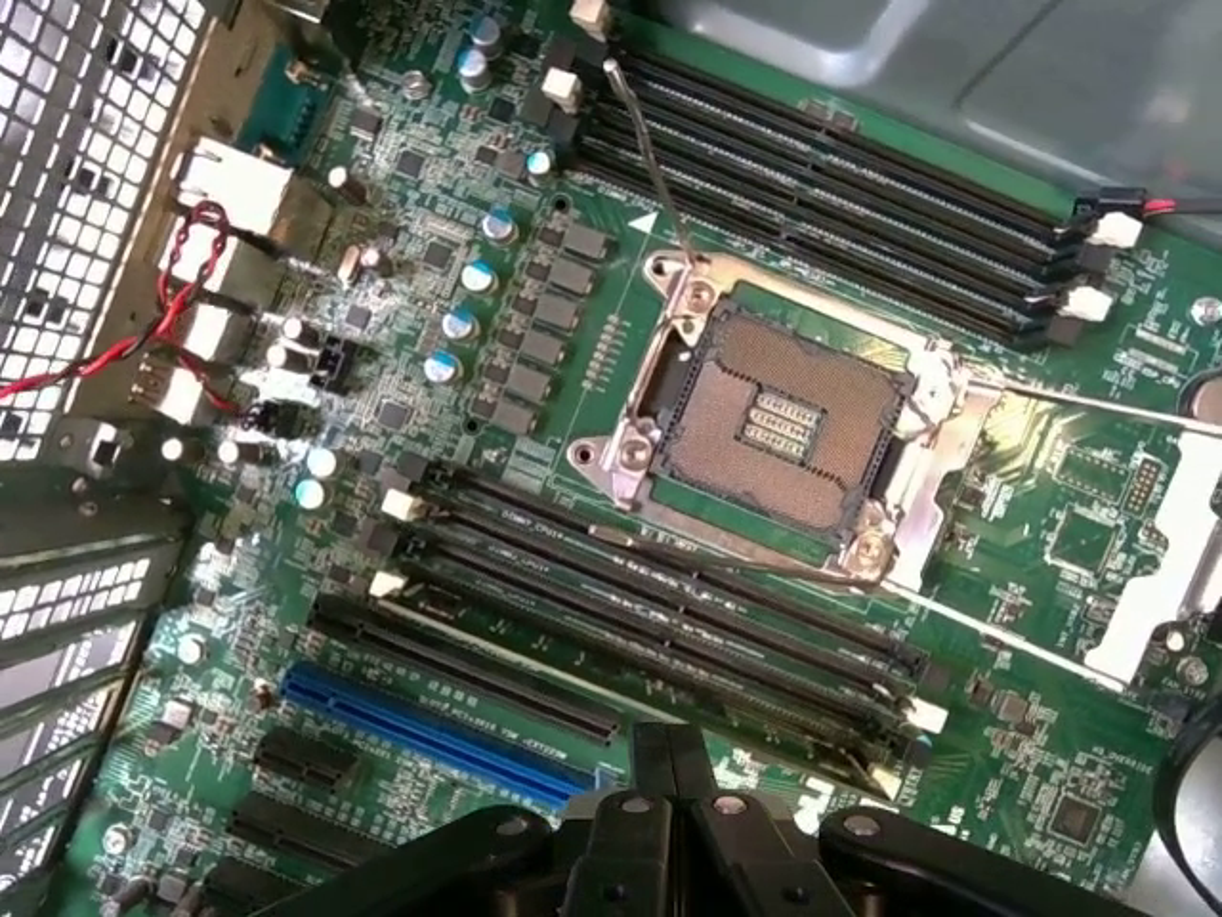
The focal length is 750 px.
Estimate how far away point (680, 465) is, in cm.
20.8
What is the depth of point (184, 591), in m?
0.213
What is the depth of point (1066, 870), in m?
0.212
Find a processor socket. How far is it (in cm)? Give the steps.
Pixel: (793, 413)
Opposite edges: (639, 368), (937, 491)
Size in pixels = sqrt((937 - 639)^2 + (491 - 368)^2) = 322 px
Physical size ≈ 8.7 cm
Depth = focal length * physical size / size in pixels = 750 * 8.7 / 322 = 20.3 cm
